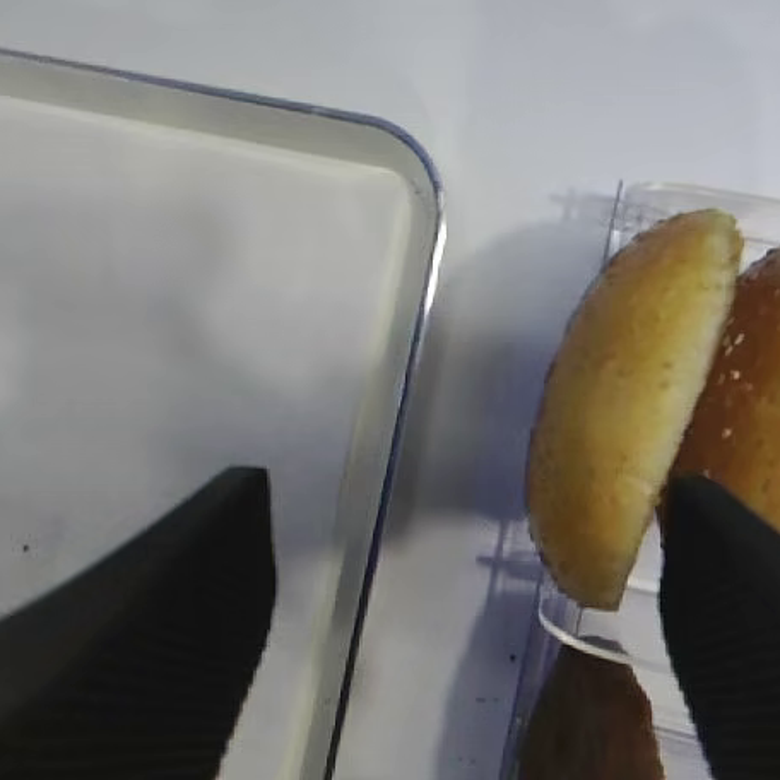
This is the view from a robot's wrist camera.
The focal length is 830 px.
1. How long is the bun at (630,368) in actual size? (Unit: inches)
around 3.3 inches
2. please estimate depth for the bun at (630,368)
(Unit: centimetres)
Depth: 15.8 centimetres.
